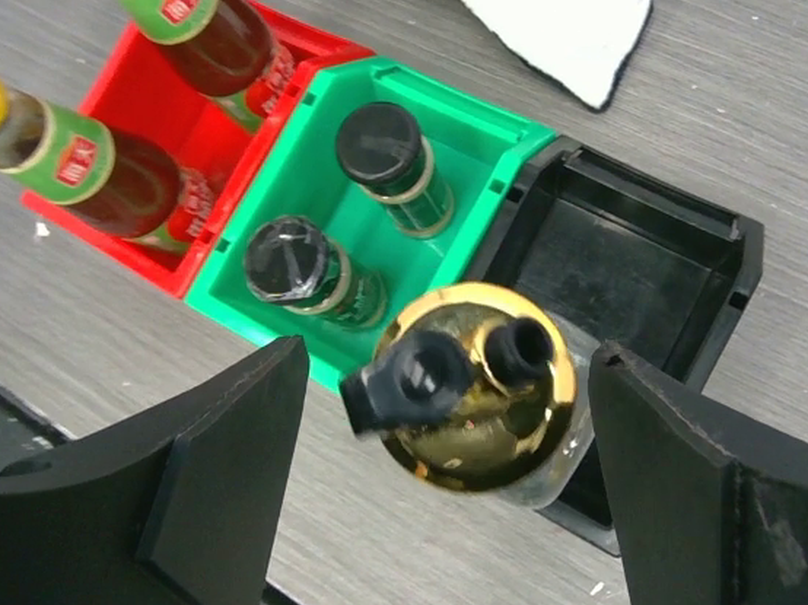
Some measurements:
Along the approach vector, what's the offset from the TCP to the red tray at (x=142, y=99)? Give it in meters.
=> about 0.244 m
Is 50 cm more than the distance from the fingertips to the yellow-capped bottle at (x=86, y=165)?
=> yep
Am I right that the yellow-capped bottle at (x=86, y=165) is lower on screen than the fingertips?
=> nope
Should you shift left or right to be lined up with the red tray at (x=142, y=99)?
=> left
